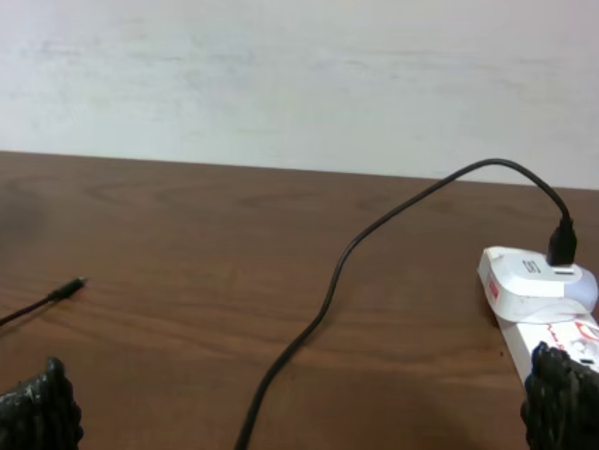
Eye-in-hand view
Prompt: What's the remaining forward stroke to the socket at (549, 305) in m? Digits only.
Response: 0.19

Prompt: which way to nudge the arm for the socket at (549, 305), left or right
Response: right

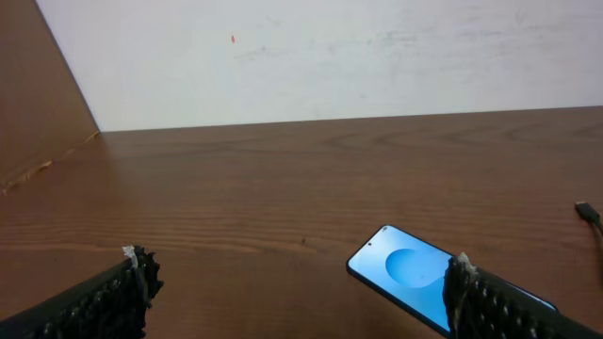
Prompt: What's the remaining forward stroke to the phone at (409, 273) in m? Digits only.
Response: 0.14

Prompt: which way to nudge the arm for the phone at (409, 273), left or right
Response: right

